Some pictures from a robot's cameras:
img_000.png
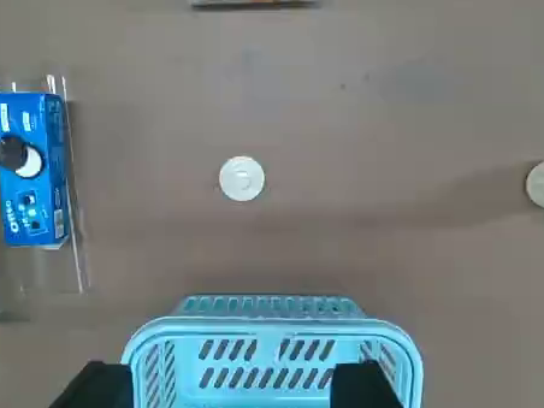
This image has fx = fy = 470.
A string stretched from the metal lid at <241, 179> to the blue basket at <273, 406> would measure three hundred thirty-five millimetres.
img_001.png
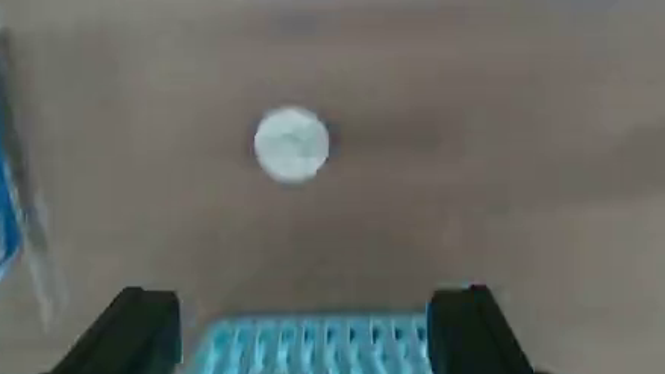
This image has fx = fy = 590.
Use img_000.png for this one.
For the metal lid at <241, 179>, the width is sixty-one millimetres.
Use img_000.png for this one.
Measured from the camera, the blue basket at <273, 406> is six hundred eighty-one millimetres away.
